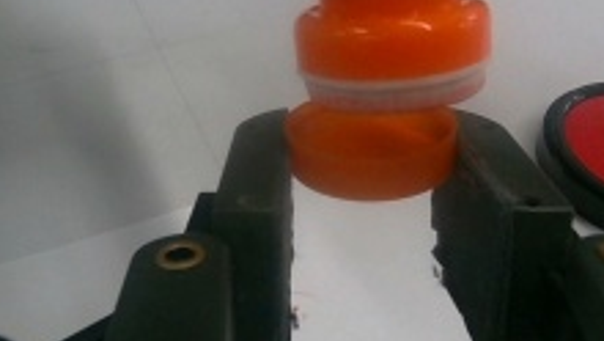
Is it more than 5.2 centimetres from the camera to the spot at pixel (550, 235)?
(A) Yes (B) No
A
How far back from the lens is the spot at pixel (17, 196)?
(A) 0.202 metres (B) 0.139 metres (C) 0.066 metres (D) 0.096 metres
A
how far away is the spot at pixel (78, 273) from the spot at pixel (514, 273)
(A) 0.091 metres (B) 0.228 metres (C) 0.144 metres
C
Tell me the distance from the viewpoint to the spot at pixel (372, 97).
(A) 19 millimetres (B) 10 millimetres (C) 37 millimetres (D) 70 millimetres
D
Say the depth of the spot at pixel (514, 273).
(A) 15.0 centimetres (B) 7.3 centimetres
B
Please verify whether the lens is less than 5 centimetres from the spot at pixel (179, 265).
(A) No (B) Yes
A
